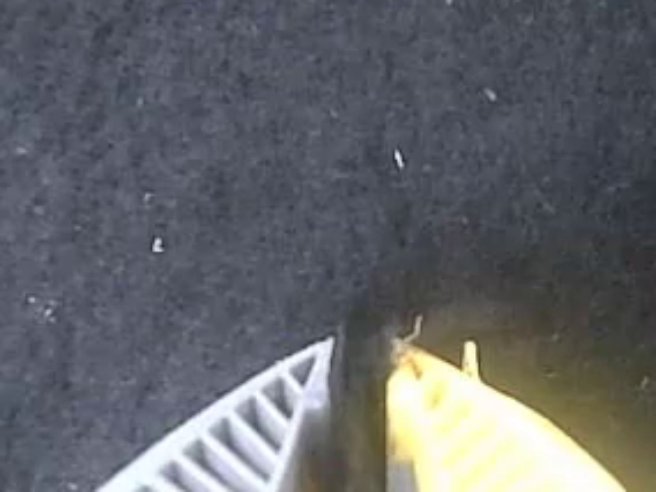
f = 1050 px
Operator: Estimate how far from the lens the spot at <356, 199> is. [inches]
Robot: 5.7 inches
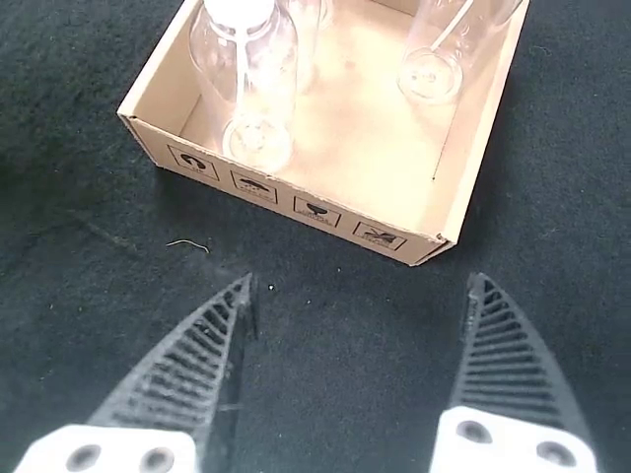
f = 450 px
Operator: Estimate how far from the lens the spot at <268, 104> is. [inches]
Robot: 8.0 inches
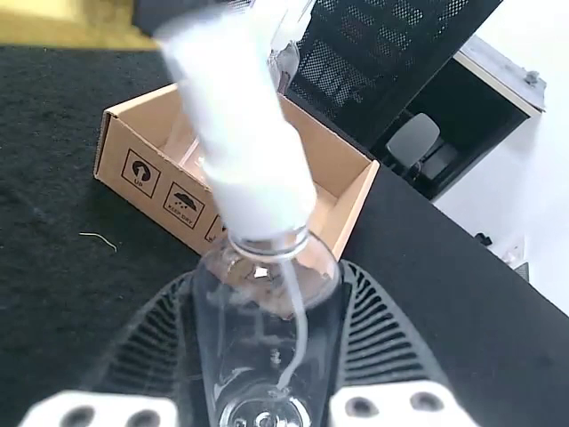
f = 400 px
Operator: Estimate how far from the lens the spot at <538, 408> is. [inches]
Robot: 12.3 inches
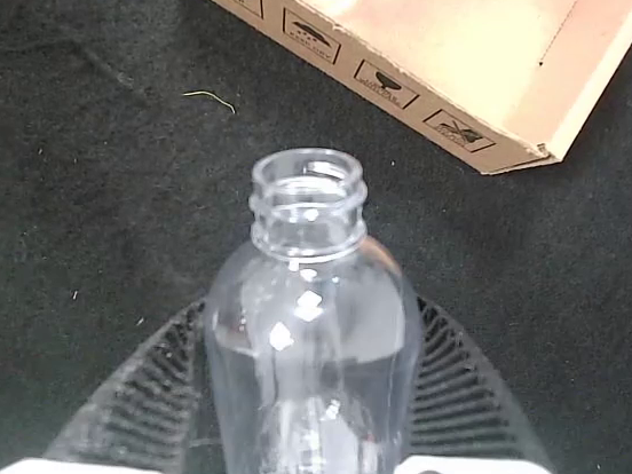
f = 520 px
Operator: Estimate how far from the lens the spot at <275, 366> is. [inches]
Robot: 3.9 inches
